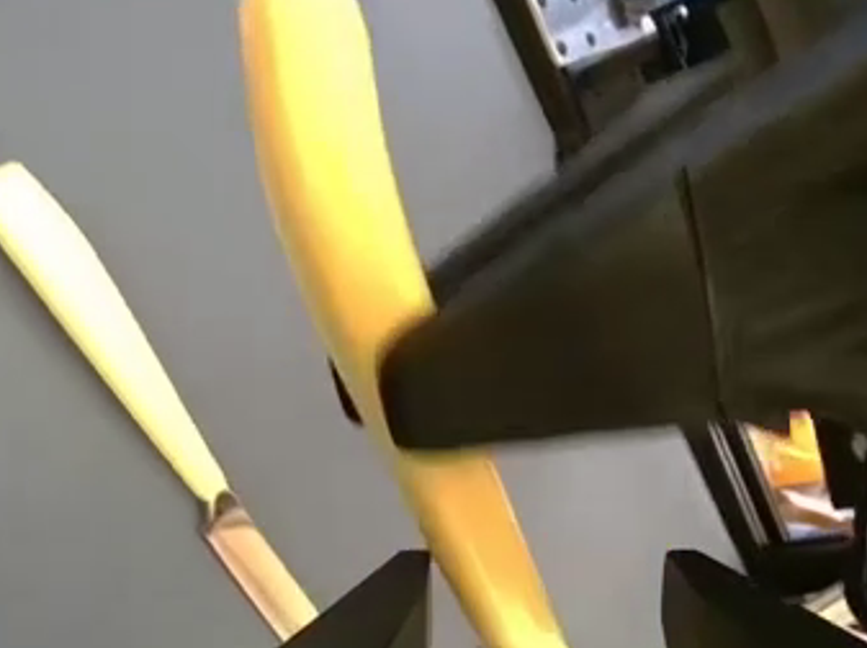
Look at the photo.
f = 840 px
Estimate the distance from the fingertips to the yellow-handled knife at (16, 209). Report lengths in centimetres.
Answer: 19.6 centimetres
